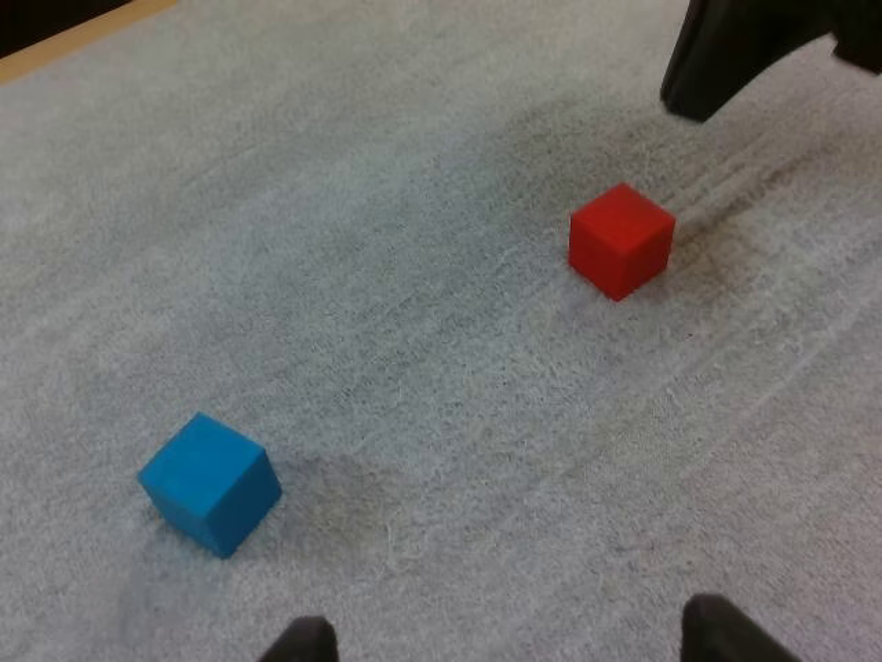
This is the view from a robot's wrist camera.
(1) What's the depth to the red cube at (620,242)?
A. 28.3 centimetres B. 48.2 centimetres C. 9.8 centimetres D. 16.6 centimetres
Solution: A
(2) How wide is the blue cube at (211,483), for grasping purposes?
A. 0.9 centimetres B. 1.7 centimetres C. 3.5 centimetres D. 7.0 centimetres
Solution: C
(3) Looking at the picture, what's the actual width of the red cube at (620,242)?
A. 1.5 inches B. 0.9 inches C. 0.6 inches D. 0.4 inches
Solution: A
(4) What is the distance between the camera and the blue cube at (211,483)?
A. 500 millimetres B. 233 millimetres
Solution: B
